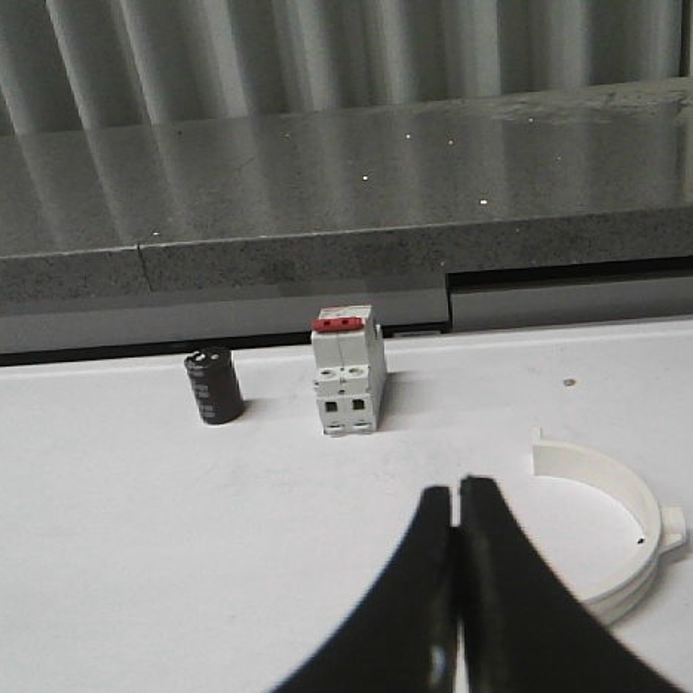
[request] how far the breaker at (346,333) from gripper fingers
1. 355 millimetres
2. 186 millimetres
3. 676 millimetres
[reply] 1
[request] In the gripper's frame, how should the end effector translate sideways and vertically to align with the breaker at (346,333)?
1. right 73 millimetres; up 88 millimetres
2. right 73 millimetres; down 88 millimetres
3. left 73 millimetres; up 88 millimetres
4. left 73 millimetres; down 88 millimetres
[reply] 4
